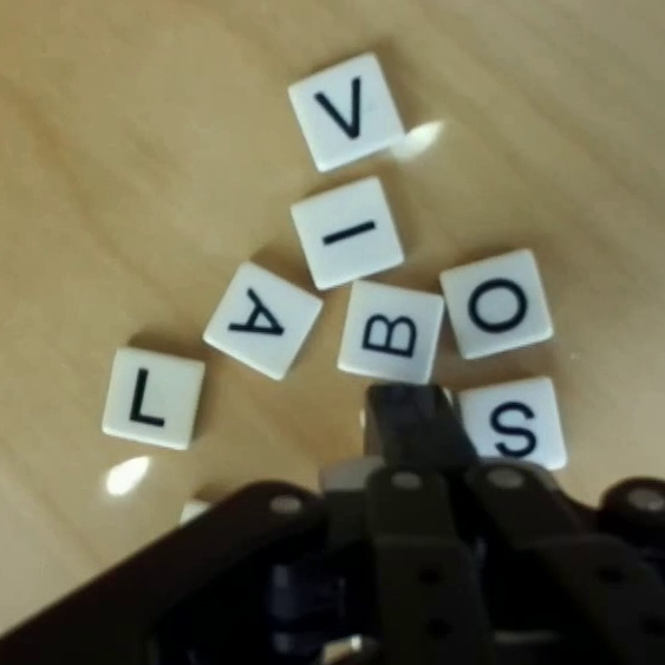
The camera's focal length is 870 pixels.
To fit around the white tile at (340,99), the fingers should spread 0.019 metres.
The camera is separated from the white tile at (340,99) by 0.172 metres.
